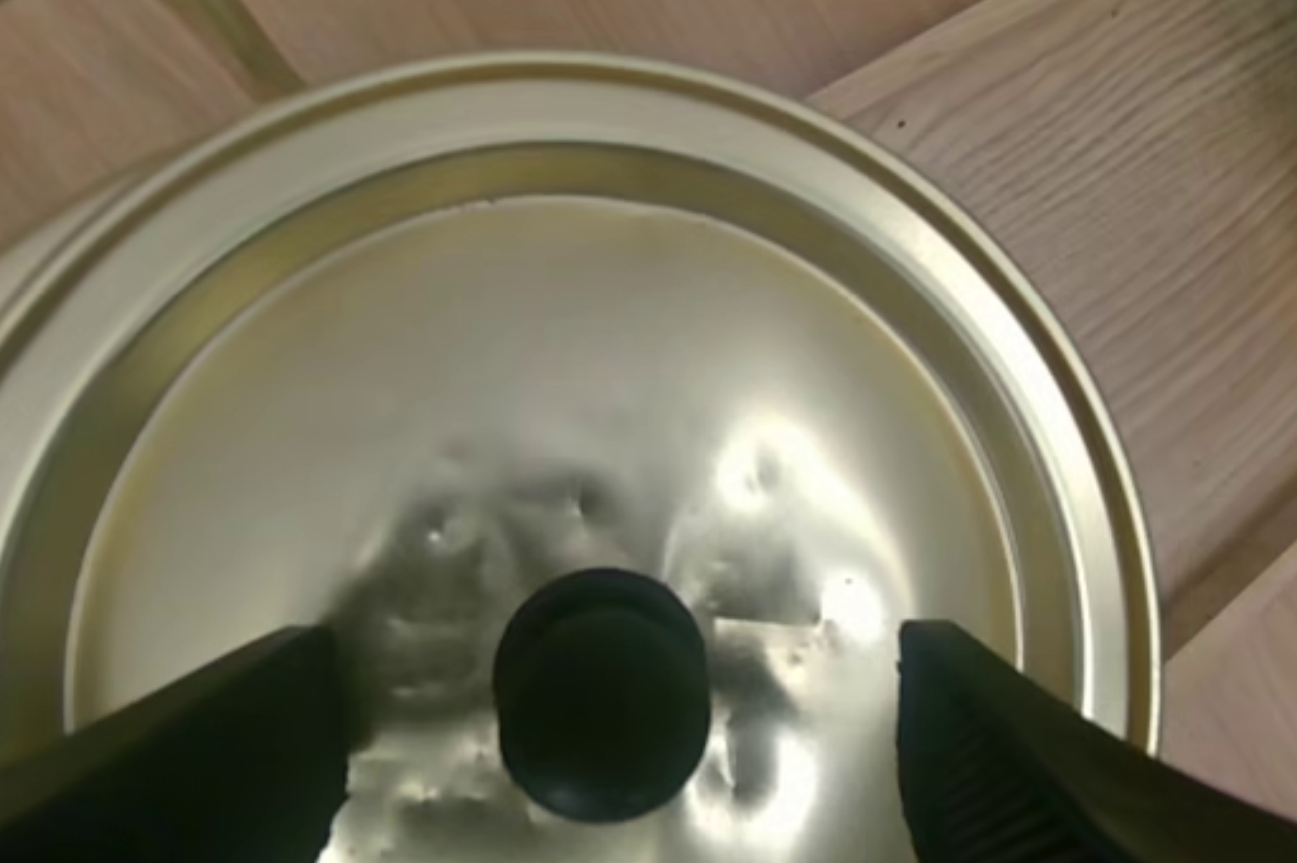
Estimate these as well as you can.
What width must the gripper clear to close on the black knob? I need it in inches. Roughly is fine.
1

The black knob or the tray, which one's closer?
black knob

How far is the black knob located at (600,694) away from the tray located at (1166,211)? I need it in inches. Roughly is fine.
8

